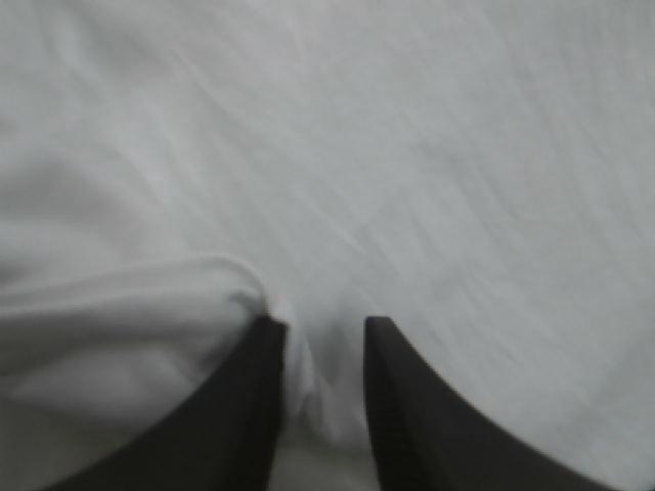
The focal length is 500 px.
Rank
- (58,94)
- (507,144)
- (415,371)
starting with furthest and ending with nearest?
(507,144), (58,94), (415,371)

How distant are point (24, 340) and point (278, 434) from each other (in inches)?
2.32

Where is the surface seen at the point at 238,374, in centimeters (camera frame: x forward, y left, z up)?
(8.9, 1.5, -2.7)

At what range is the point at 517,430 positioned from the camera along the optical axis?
0.157 meters

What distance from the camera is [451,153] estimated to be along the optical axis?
0.145 m

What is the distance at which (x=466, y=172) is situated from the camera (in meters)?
0.146

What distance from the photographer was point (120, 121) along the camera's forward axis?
116mm

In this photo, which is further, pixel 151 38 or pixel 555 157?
pixel 555 157

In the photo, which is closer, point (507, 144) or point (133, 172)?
point (133, 172)

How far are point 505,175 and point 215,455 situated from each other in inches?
4.57

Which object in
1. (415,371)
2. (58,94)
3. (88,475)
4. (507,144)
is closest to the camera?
(88,475)

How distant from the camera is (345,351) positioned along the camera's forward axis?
5.15 inches

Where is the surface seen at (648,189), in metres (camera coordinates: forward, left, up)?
(0.162, -0.103, 0.010)

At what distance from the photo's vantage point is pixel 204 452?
0.217 ft

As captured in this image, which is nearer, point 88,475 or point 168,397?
point 88,475

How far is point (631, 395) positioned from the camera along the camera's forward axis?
0.168 meters

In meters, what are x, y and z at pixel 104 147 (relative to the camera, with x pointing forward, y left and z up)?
(0.113, 0.049, 0.016)

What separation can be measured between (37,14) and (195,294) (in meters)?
0.069

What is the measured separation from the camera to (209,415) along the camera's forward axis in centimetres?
7.6

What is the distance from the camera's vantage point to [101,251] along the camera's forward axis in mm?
108

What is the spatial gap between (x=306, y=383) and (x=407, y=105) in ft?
0.256

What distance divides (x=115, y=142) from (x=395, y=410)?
0.082 meters

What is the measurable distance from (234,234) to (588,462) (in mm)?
138
